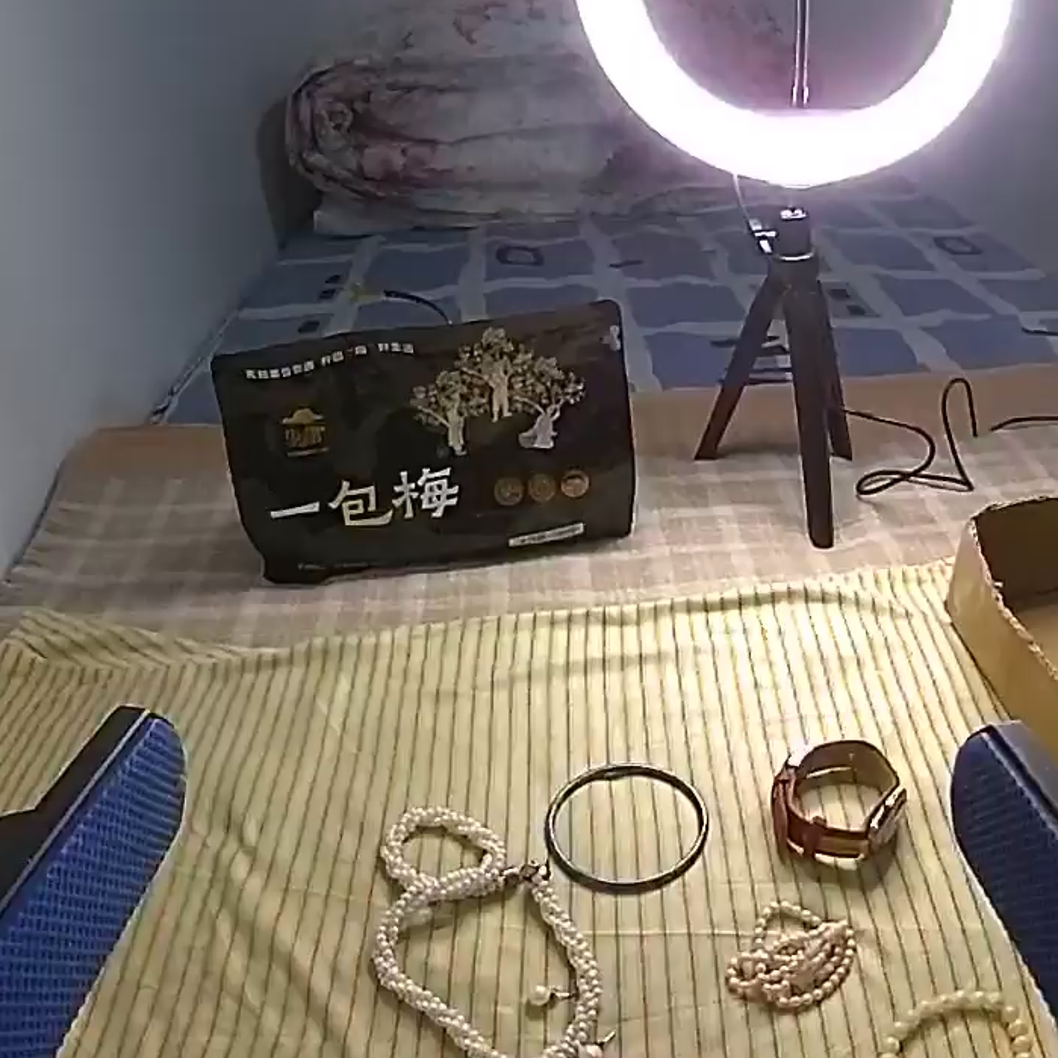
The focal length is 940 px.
Considering only the image's vertical axis, the way the brown-strap watch lies from the black snack bag near (450, 441) is down.
Toward the tripod near (795, 291), the black snack bag near (450, 441) needs a camera-frame move of 21 centimeters to the right, 9 centimeters up and 1 centimeter forward.
Carrying the black snack bag near (450, 441) to the brown-strap watch means a horizontal move to the right in the frame.
